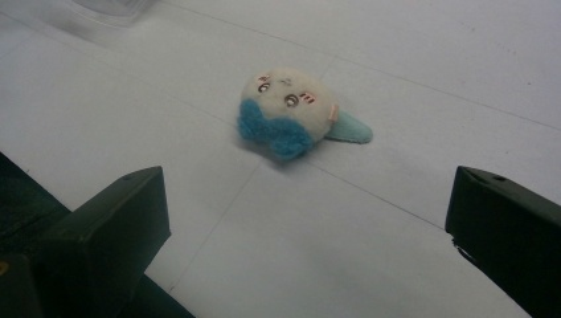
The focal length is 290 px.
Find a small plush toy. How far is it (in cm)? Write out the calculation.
Location: (291, 115)
Edge pixels: (282, 158), (323, 85)
Size in the image = sqrt((323 - 282)^2 + (158 - 85)^2) = 84 px
Physical size ≈ 5.2 cm
Distance = focal length * physical size / size in the image = 290 * 5.2 / 84 = 18.0 cm
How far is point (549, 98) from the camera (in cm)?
18.6
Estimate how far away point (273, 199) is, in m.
0.18
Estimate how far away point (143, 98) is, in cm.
23.5
